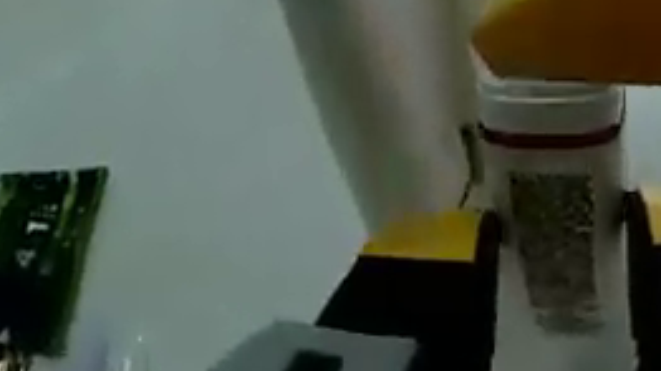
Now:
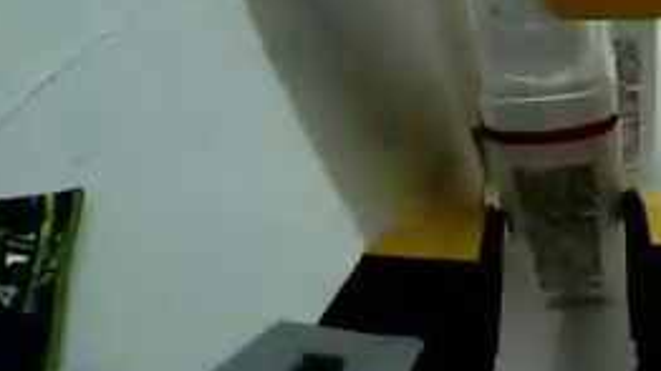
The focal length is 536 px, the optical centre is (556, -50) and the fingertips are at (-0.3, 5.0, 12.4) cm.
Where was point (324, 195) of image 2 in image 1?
[337, 189]
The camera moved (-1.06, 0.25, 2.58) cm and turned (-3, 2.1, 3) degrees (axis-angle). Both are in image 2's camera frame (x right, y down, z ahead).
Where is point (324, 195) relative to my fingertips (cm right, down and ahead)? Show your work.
Same point in image 1: (337, 189)
Lens distortion: large, but it has little effect on this depth
Without the rotation = (337, 189) rotated by (3, -2.1, -3) degrees = (331, 171)
Parallax in y = 171 - 195 = -24 px
Pixels from centre = 171 - (-50) = 221 px
Depth = (focal length * move down - pixels from centre * move ahead) / parallax = (536 * 0.25 - 221 * 2.58) / (-24) = (134 - 570.18) / (-24) = -436.18 / (-24) = 18.2 cm
Right of the camera ≈ -9.2 cm
Down from the camera ≈ 9.7 cm
From the fingertips = (right, down, depth) - fingertips = (-9.2, 9.7, 18.2) - (-0.3, 5.0, 12.4) = (-8.9, 4.7, 5.8) cm
Between the fingers? no
